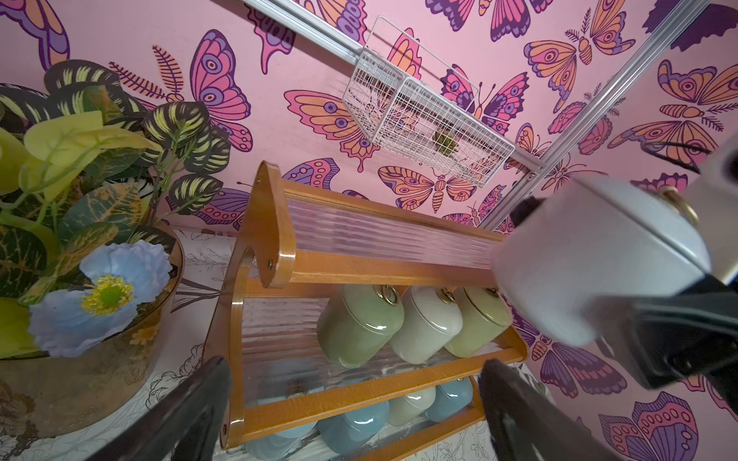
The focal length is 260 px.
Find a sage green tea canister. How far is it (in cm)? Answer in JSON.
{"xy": [362, 315], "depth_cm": 24.5}
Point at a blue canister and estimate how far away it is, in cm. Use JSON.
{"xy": [347, 431], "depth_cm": 31.0}
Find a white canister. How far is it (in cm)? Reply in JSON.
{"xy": [434, 320], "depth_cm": 29.0}
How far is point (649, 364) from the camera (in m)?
0.16
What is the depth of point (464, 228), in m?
0.37
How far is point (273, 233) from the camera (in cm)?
16.0
